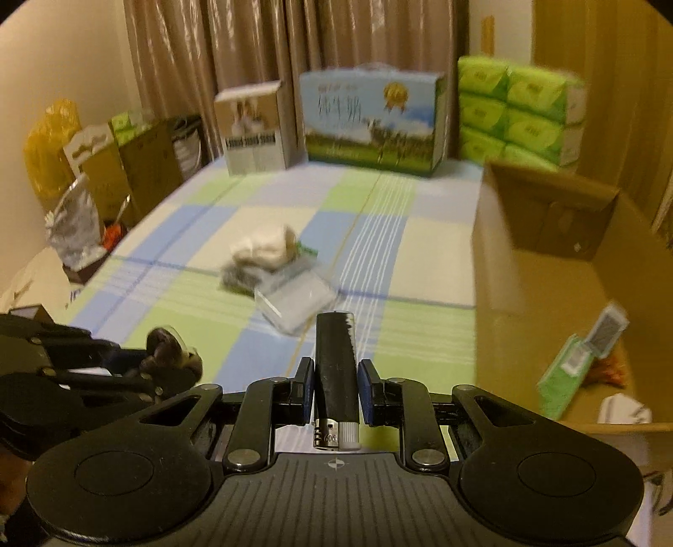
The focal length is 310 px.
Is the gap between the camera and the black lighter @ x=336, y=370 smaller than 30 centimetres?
yes

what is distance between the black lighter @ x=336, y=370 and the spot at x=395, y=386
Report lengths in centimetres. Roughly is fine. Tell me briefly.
The Euclidean distance from the black lighter @ x=336, y=370 to the spot at x=395, y=386 measures 5 centimetres.

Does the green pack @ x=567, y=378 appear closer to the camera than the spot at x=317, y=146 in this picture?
yes

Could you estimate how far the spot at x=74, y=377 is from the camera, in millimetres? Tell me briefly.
The distance from the camera to the spot at x=74, y=377 is 112 millimetres.

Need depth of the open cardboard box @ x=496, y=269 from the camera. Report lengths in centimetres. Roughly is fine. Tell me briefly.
The open cardboard box @ x=496, y=269 has a depth from the camera of 24 centimetres.

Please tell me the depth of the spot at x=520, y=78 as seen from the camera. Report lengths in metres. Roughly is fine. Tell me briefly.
The spot at x=520, y=78 sits 0.40 metres from the camera.

